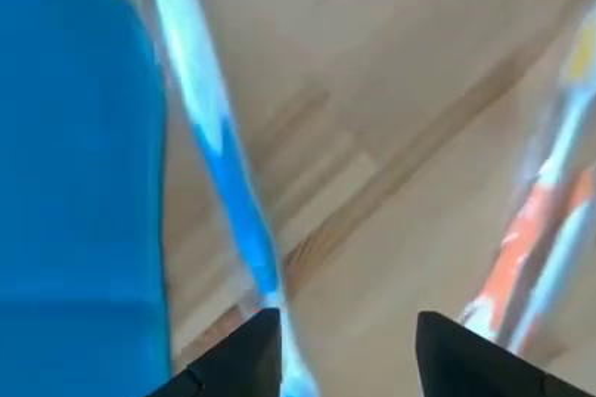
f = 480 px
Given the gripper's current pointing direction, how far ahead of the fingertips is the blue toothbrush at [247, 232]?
Roughly 6.2 centimetres ahead of the tips.
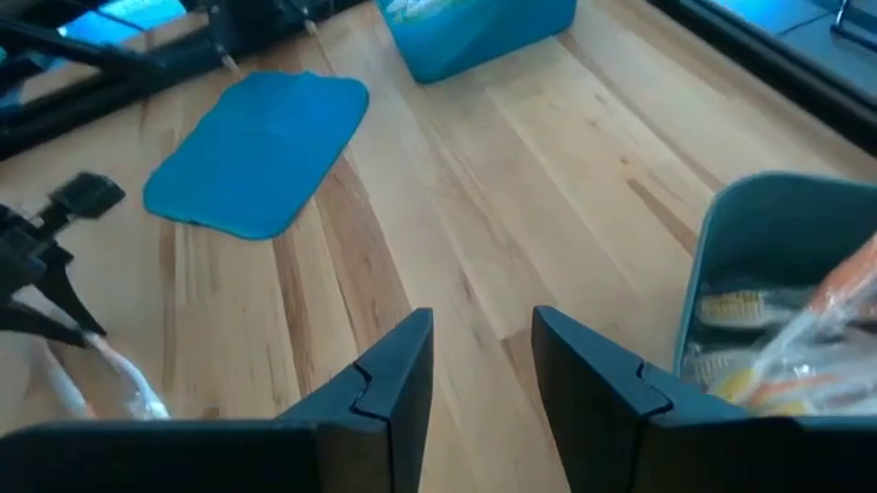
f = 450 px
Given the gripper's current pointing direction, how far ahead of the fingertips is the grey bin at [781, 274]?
Roughly 13.0 centimetres ahead of the tips.
